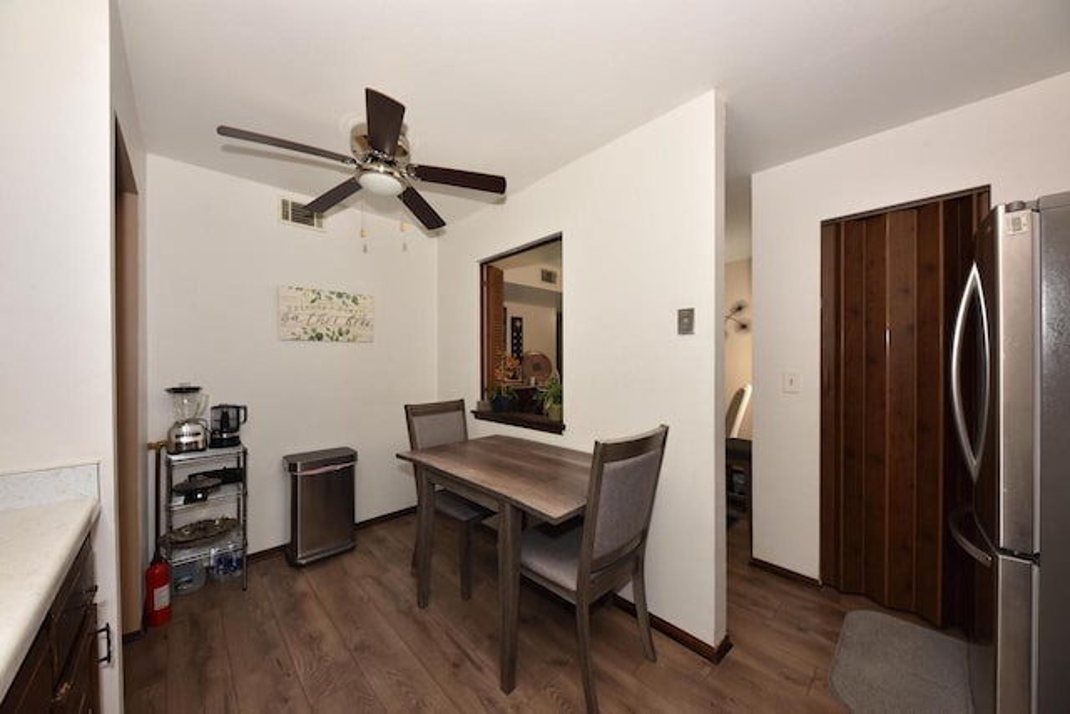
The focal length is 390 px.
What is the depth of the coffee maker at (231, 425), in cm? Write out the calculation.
Endpoints: (228, 403), (228, 447)
True size ~ 27.1 cm
Size in pixels = 447 - 403 = 44 px
Distance = focal length * true size / size in pixels = 390 * 27.1 / 44 = 240.2 cm
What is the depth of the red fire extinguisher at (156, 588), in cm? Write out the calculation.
Endpoints: (158, 559), (157, 626)
True size ~ 34.0 cm
Size in pixels = sqrt((158 - 157)**2 + (626 - 559)**2) = 67 px
Distance = focal length * true size / size in pixels = 390 * 34.0 / 67 = 197.9 cm
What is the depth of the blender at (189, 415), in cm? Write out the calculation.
Endpoints: (185, 384), (187, 452)
True size ~ 39.7 cm
Size in pixels = sqrt((187 - 185)**2 + (452 - 384)**2) = 68 px
Distance = focal length * true size / size in pixels = 390 * 39.7 / 68 = 227.7 cm
